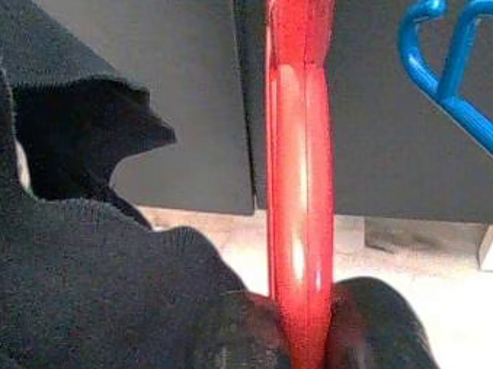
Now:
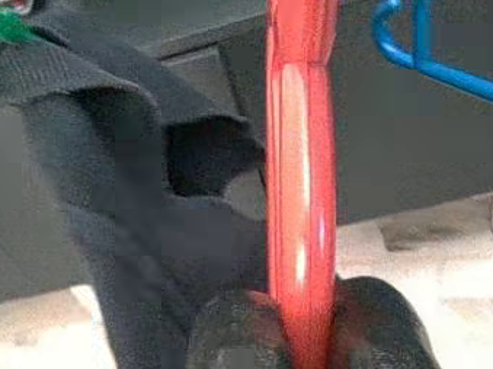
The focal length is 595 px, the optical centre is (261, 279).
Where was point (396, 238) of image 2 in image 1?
[376, 236]
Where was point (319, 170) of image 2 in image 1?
moved
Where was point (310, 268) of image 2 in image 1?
moved
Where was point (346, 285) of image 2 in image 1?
on the gripper
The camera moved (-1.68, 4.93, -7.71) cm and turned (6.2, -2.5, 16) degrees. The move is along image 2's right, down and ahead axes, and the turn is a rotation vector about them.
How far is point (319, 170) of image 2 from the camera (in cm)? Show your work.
Match in image 1: it moved, so can't triangulate
Depth ≈ 9.4 cm
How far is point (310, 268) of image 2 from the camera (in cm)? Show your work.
Match in image 1: it moved, so can't triangulate
Depth ≈ 9.2 cm
